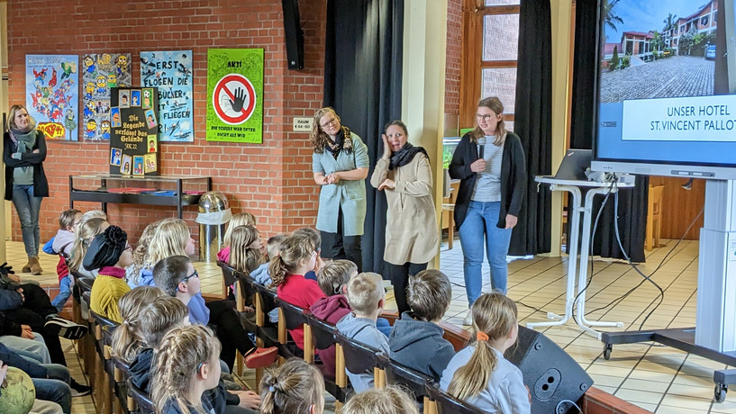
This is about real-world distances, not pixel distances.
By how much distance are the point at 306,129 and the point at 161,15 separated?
1.98 metres

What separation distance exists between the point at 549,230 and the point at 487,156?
3.87 m

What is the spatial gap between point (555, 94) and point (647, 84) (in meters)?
4.23

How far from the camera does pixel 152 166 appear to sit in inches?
355

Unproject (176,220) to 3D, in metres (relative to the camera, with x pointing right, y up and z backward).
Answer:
(-1.01, -0.07, -4.59)

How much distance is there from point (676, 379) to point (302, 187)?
4.82m

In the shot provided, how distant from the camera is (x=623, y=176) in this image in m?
5.81

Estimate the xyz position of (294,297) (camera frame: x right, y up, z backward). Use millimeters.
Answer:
(-367, -449, -4351)

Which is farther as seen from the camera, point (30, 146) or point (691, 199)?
point (691, 199)

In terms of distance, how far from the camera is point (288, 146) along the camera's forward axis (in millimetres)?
8562

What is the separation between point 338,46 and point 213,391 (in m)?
5.47

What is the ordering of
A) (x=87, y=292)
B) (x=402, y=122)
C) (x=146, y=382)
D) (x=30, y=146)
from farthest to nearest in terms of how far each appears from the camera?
(x=30, y=146) > (x=402, y=122) > (x=87, y=292) > (x=146, y=382)

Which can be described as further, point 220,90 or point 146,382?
point 220,90

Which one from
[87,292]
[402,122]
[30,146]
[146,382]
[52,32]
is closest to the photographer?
[146,382]

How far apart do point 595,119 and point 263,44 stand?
4.11 m

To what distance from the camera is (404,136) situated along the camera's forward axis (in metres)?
5.46

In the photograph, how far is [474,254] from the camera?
548 centimetres

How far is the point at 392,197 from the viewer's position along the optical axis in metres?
5.56

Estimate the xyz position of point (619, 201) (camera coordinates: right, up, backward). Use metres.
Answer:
(2.42, 0.05, -8.69)

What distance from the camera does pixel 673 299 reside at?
6564mm

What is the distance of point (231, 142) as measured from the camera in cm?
875

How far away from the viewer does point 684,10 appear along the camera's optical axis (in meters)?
4.70
